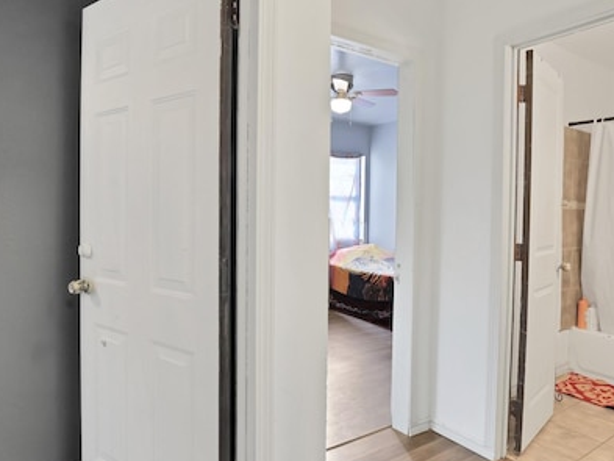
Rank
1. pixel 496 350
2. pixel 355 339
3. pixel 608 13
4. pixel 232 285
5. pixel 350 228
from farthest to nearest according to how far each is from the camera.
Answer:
pixel 350 228
pixel 355 339
pixel 496 350
pixel 608 13
pixel 232 285

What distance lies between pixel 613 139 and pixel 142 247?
388 cm

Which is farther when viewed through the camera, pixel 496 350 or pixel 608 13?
pixel 496 350

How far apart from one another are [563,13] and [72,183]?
8.11ft

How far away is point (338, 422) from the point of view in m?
2.83

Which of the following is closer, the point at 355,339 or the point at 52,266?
the point at 52,266

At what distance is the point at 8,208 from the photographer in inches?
79.7

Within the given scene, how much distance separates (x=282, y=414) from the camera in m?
1.38

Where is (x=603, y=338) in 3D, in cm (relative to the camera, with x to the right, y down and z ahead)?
(231, 83, 358)

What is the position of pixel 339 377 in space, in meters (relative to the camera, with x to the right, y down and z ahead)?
(0.25, 1.13, 3.55)

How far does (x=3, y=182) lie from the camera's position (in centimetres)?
201

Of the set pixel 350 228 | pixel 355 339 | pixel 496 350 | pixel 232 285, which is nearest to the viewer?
pixel 232 285

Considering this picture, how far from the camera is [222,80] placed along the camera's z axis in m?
1.41

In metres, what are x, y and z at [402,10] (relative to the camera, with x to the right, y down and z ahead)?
(0.54, -1.24, 2.52)

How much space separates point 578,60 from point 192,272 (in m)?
3.86

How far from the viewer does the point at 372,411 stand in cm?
297

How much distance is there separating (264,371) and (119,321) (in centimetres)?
74

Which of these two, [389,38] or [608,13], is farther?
[389,38]

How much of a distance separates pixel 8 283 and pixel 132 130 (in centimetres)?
97

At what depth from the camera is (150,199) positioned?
5.41 feet

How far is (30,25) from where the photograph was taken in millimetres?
2017

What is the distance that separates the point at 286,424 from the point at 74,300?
1355 mm

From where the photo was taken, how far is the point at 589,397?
3228mm
